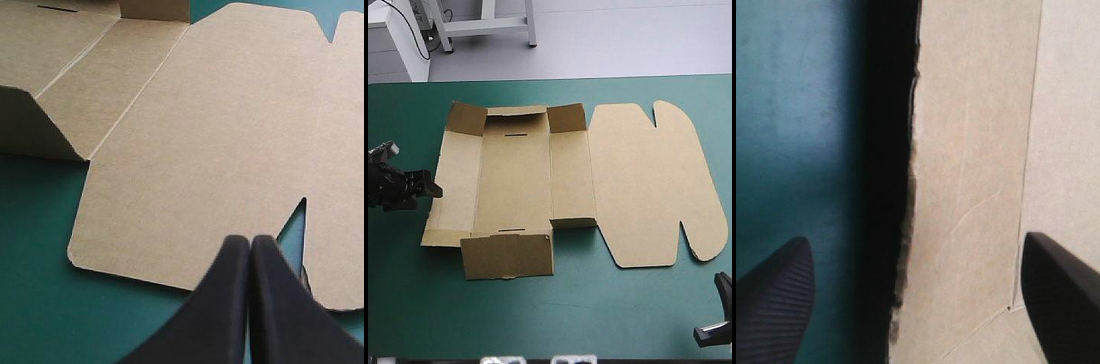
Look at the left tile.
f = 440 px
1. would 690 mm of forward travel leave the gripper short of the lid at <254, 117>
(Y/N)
N
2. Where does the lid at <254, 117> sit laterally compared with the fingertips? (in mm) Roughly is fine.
8 mm to the right
